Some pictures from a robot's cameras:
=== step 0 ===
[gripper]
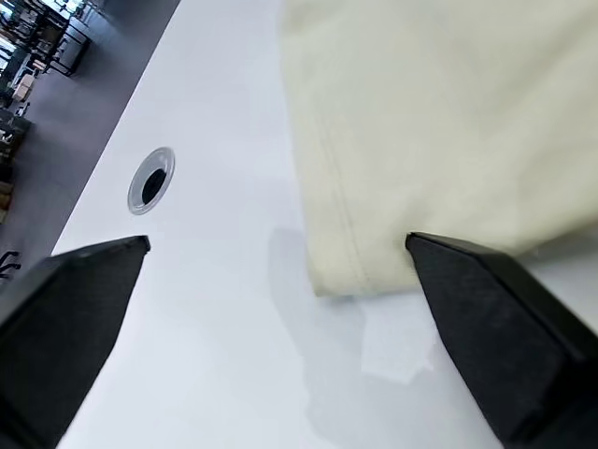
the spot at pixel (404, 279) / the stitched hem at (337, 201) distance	46 millimeters.
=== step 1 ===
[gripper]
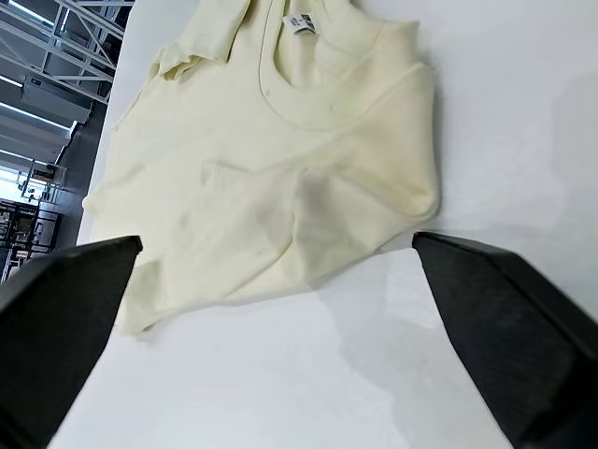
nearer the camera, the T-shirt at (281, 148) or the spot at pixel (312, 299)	The spot at pixel (312, 299).
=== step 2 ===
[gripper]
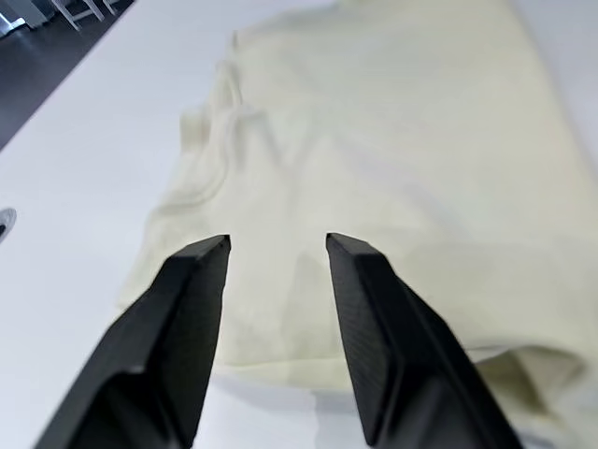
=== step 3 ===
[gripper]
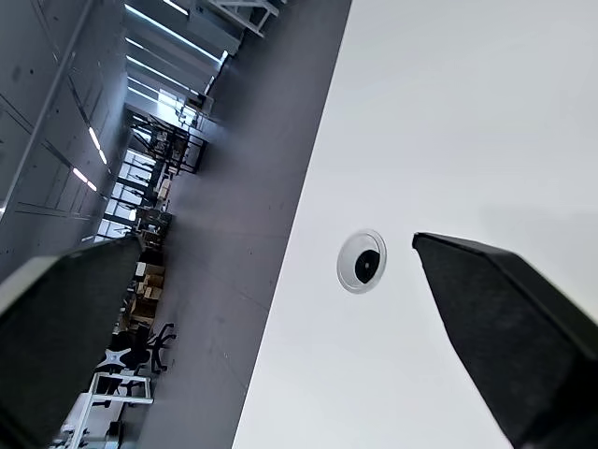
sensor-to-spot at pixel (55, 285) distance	60 millimeters.
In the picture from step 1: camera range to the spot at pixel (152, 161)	321 millimeters.
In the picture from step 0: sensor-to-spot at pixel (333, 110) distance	153 millimeters.
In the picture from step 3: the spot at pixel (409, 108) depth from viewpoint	312 millimeters.
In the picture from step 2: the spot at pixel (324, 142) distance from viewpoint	212 millimeters.
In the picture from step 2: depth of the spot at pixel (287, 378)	132 millimeters.
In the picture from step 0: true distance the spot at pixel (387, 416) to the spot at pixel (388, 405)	3 millimeters.
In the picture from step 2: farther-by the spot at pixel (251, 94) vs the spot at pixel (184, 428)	226 millimeters.
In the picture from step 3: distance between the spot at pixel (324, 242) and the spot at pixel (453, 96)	207 millimeters.
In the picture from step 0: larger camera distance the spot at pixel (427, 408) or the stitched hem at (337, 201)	The stitched hem at (337, 201).
